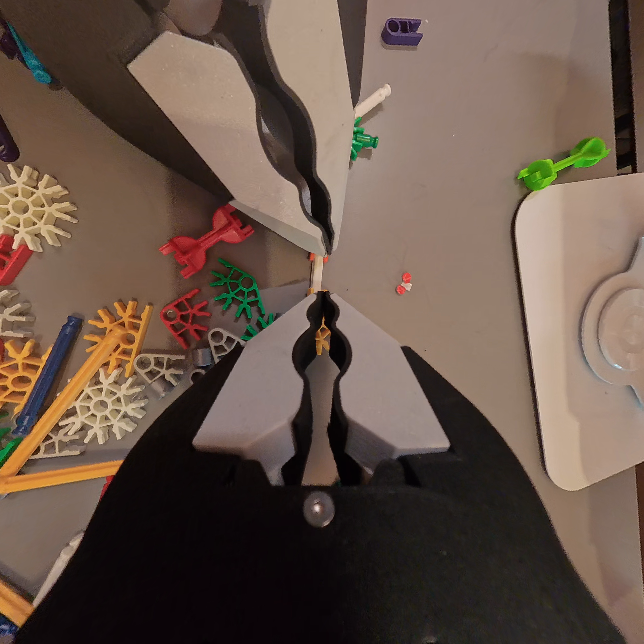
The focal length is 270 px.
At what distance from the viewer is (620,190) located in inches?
7.93

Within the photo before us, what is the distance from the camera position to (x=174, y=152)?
0.266 feet

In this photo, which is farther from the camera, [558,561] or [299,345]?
[299,345]

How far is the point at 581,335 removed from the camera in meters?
0.200

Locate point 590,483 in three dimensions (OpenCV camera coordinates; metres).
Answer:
(0.208, 0.126, 0.210)

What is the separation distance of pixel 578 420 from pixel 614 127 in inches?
8.91

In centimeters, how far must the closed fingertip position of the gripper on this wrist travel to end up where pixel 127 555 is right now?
12.5

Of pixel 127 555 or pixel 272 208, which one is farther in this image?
pixel 272 208

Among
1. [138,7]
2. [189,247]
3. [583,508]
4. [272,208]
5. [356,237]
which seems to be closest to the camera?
[138,7]

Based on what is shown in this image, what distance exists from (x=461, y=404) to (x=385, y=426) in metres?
0.023

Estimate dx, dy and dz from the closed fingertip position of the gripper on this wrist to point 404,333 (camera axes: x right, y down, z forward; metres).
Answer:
(0.053, 0.022, 0.022)

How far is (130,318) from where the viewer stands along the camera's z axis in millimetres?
136

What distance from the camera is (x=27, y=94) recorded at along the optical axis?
0.414ft

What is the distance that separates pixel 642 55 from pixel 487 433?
0.335m

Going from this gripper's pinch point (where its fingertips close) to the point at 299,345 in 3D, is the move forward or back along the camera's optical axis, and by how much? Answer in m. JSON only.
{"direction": "back", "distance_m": 0.055}

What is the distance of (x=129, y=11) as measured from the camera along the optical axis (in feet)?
0.199

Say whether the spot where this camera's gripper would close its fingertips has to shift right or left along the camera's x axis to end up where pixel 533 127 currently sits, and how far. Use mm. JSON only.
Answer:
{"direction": "right", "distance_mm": 146}

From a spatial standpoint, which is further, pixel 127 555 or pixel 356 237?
pixel 356 237

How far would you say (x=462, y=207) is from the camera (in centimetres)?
17.9

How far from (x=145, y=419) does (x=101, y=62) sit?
0.474 ft

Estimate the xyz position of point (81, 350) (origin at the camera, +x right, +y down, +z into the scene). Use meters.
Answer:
(-0.121, 0.014, 0.135)

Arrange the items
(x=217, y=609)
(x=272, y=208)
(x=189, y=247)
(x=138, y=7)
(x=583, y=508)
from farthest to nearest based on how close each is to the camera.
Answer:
1. (x=583, y=508)
2. (x=189, y=247)
3. (x=272, y=208)
4. (x=138, y=7)
5. (x=217, y=609)

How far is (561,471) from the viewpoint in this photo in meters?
0.203

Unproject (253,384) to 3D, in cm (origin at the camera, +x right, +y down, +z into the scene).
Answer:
(-2.0, 1.8, 8.0)

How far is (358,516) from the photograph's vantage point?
48 millimetres

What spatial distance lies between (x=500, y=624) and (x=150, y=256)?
0.564ft
